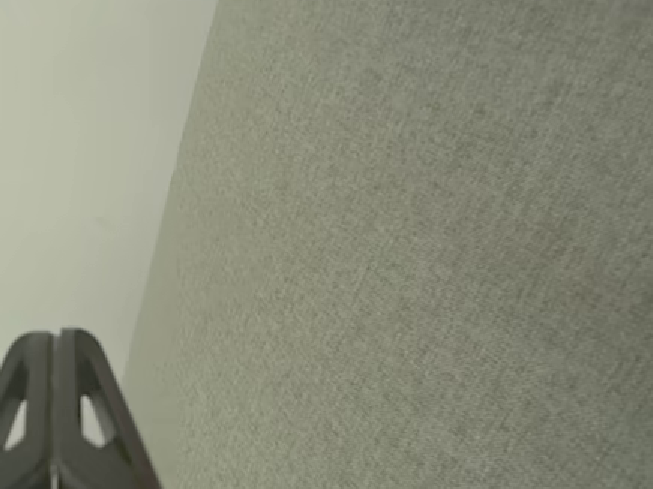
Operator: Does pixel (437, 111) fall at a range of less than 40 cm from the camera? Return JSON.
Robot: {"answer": true}
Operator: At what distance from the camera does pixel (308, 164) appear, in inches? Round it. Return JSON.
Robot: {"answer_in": 12}
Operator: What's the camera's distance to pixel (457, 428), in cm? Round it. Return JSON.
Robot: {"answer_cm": 21}
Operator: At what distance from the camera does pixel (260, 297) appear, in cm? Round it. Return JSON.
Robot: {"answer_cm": 32}
